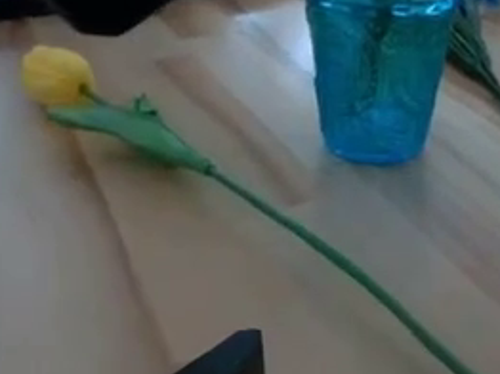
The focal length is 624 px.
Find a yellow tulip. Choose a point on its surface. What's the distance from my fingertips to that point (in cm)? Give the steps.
Where the fingertips would meet: at (404, 355), depth ≈ 10.9 cm
Yellow tulip: at (56, 77), depth ≈ 32.6 cm
Ahead = object depth − fingertip depth = 32.6 − 10.9 = 21.7 cm
Right of the fingertips ≈ -16.2 cm
Down from the fingertips ≈ -10.9 cm
Distance = √(ahead² + right² + down²) = √(21.7² + (-16.2)² + (-10.9)²) = 29.2 cm
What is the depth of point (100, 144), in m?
0.317
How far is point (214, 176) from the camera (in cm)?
29.0
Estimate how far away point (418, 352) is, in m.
0.208
